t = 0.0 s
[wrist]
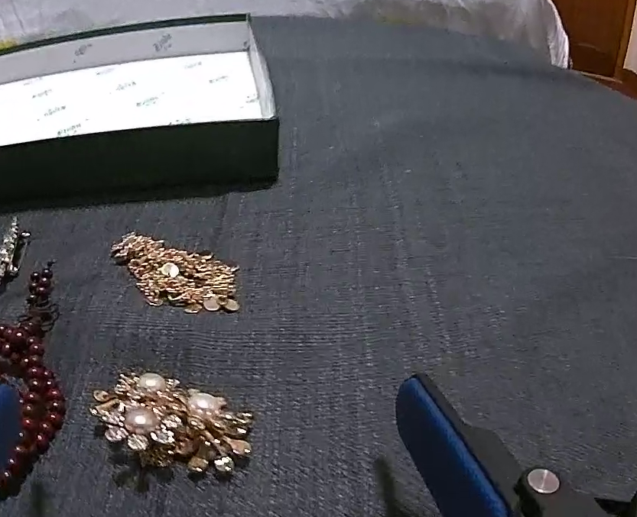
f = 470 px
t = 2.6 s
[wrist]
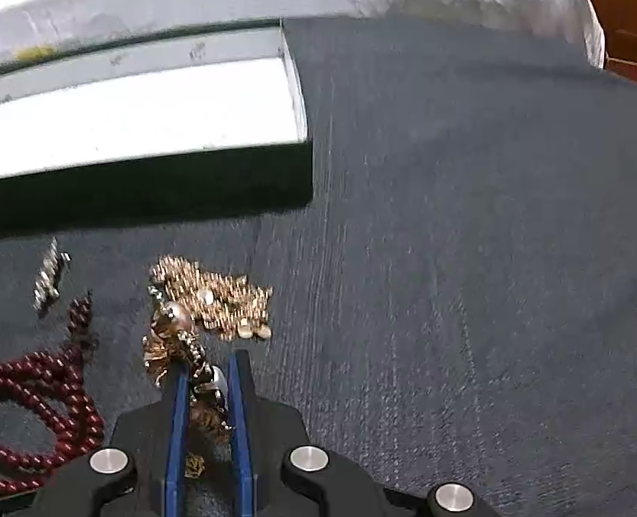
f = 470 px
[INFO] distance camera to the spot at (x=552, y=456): 5.6 in
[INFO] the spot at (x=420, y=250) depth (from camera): 8.4 in
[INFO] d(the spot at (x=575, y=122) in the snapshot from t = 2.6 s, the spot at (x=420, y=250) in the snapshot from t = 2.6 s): 8.0 in
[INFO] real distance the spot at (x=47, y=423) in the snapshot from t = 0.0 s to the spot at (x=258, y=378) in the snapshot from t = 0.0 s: 2.8 in
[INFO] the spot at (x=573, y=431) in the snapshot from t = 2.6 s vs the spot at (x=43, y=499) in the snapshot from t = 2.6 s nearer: the spot at (x=43, y=499) in the snapshot from t = 2.6 s
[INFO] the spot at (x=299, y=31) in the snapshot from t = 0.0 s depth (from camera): 18.6 in
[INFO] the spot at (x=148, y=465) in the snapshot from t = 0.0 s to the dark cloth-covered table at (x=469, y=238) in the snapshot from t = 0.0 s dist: 6.5 in
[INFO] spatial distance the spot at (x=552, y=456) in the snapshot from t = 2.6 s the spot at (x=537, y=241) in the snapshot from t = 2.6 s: 4.4 in
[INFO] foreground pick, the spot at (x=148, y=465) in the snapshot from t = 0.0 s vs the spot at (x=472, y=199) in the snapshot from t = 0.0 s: the spot at (x=148, y=465) in the snapshot from t = 0.0 s
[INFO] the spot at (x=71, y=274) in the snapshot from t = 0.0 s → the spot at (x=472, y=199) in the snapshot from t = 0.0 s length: 7.8 in
